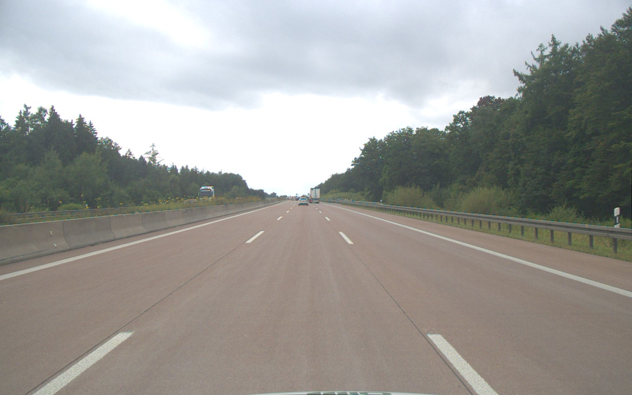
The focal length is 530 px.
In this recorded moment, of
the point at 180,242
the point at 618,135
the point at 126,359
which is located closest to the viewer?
the point at 126,359

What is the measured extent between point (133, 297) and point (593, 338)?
20.6ft

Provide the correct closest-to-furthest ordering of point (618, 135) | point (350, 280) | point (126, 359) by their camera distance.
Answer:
1. point (126, 359)
2. point (350, 280)
3. point (618, 135)

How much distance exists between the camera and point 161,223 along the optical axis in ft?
79.5

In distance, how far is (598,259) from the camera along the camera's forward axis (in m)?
13.7

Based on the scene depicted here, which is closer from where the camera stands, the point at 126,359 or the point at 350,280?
the point at 126,359

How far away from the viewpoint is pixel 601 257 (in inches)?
558

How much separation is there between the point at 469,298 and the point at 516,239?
496 inches

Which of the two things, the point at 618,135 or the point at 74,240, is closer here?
the point at 74,240

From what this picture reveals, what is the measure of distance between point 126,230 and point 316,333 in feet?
50.4

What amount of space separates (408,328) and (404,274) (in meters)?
4.50

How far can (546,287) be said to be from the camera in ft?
30.7

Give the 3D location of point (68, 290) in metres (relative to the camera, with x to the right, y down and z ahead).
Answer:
(-4.09, 1.48, 8.61)

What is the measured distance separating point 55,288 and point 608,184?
170ft

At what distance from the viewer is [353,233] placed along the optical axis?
22611mm

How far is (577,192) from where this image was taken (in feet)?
178

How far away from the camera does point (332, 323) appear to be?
6450 millimetres

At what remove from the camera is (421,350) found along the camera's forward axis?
5344 mm

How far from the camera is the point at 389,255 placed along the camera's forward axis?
14.1 meters

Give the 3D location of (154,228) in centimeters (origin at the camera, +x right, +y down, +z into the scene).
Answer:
(-716, 141, 2284)

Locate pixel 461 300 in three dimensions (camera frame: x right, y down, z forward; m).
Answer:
(2.12, 1.53, 8.03)

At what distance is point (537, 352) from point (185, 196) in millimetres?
34466

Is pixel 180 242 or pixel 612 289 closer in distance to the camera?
pixel 612 289
